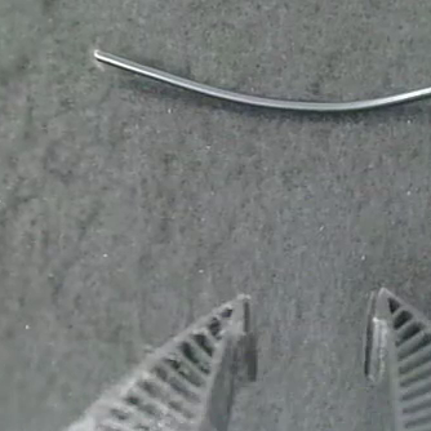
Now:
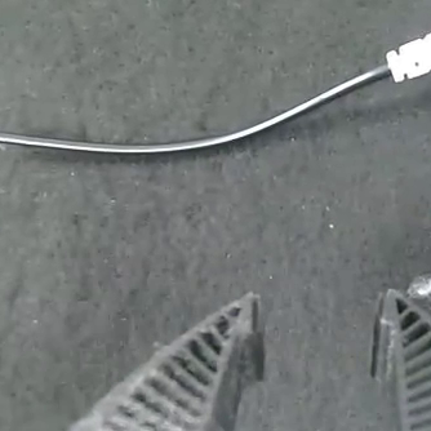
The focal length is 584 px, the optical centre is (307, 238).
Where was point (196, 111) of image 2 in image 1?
[312, 72]
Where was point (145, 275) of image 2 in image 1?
[230, 230]
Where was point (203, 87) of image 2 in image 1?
[322, 48]
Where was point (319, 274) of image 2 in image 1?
[414, 264]
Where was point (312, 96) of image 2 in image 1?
out of view
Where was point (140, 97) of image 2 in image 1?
[253, 46]
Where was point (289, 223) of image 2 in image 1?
[391, 207]
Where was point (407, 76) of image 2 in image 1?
out of view
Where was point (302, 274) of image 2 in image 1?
[396, 261]
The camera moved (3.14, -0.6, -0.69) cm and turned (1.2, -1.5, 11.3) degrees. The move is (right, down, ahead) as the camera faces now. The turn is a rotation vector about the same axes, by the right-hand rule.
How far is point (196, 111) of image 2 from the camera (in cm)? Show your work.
Same point in image 1: (312, 72)
Lens distortion: small
Without the rotation = (312, 72) rotated by (-1.2, 1.5, -11.3) degrees = (296, 86)
Disparity in x = 296 - 196 = 100 px
Pixels from centre = 296 - 307 = -11 px
Depth = (focal length * move right - pixels from centre * move ahead) / disparity = (584 * 3.14 - (-11) * (-0.69)) / 100 = (1833.76 - 7.59) / 100 = 1826.17 / 100 = 18.3 cm
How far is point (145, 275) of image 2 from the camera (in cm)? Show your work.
Same point in image 1: (230, 230)
Lens distortion: small
Without the rotation = (230, 230) rotated by (-1.2, 1.5, -11.3) degrees = (247, 256)
Disparity in x = 247 - 145 = 102 px
Pixels from centre = 247 - 307 = -60 px
Depth = (focal length * move right - pixels from centre * move ahead) / disparity = (584 * 3.14 - (-60) * (-0.69)) / 102 = (1833.76 - 41.4) / 102 = 1792.36 / 102 = 17.6 cm
